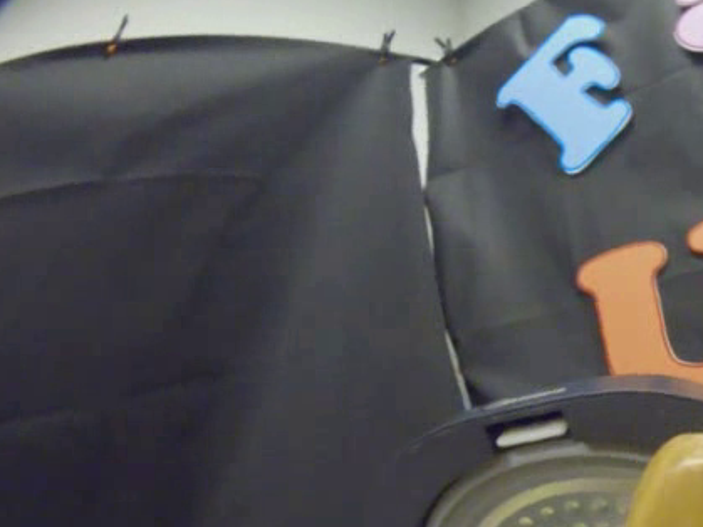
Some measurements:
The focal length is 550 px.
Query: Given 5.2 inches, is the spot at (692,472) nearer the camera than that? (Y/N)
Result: Y
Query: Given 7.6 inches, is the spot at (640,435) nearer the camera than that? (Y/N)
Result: Y
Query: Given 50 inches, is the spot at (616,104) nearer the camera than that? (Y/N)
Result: Y
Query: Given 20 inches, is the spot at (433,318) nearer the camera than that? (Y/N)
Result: N
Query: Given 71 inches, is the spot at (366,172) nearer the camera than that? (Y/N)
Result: Y
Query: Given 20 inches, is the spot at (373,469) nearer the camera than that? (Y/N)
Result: N
